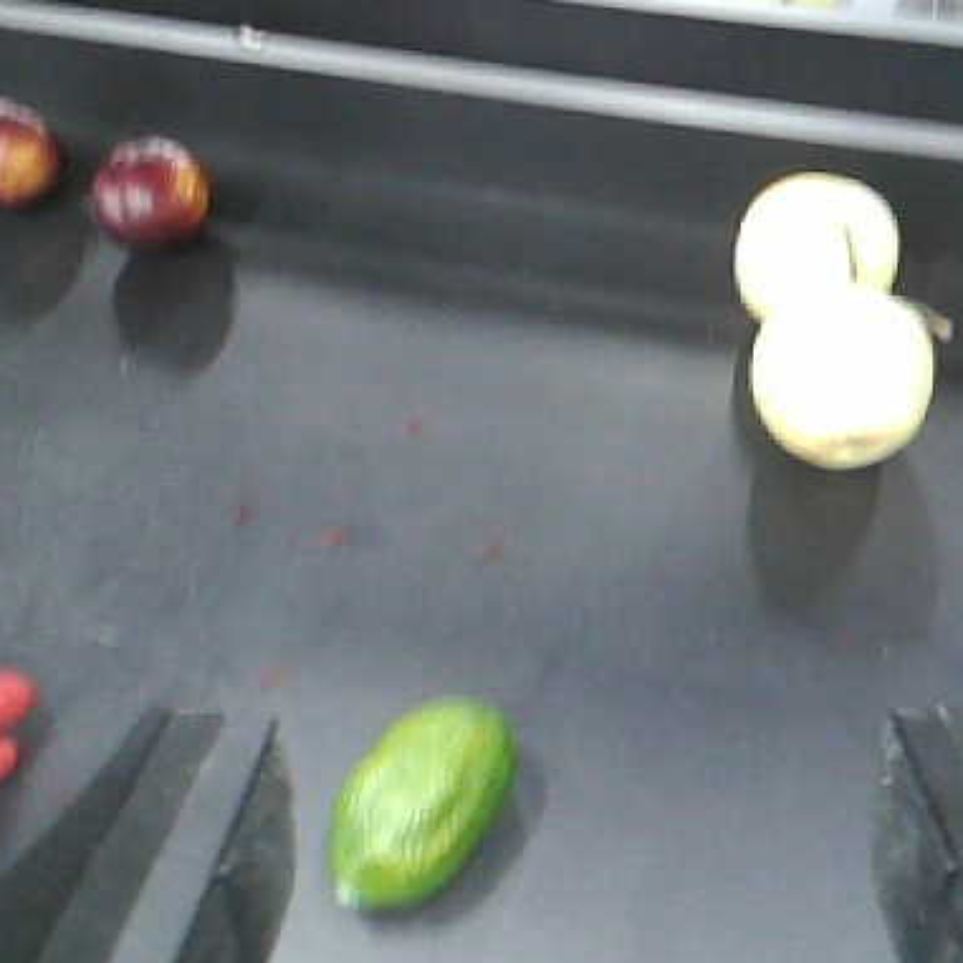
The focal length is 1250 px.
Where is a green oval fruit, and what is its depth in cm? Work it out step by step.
Location: (418, 802)
Opposite edges: (348, 904), (485, 707)
Size in the image = √((485 - 348)² + (904 - 707)²) = 240 px
True size ≈ 8.3 cm
Depth = focal length · true size / size in the image = 1250 · 8.3 / 240 = 43.2 cm
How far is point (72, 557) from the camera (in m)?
0.580
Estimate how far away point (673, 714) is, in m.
0.516
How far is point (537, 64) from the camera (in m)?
0.837
